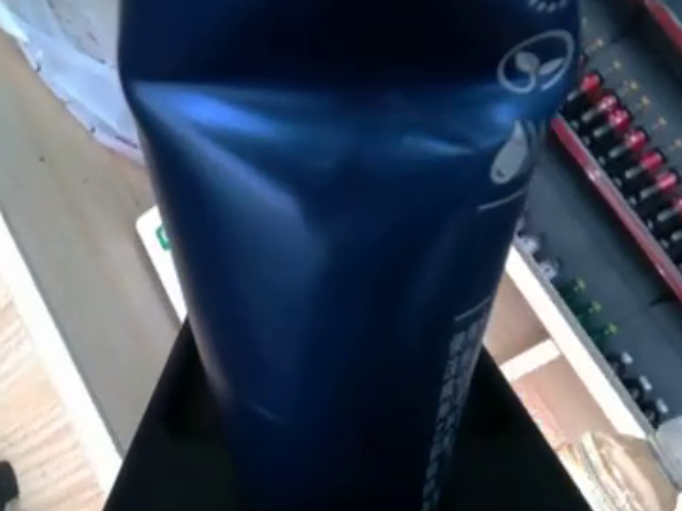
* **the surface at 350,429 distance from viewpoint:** 6.1 cm
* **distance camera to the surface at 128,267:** 38.7 cm
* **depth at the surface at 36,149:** 38.0 cm
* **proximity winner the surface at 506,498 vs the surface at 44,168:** the surface at 506,498
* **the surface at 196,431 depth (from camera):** 7.9 cm
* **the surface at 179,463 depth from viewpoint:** 7.5 cm
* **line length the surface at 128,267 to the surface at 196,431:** 33.0 cm
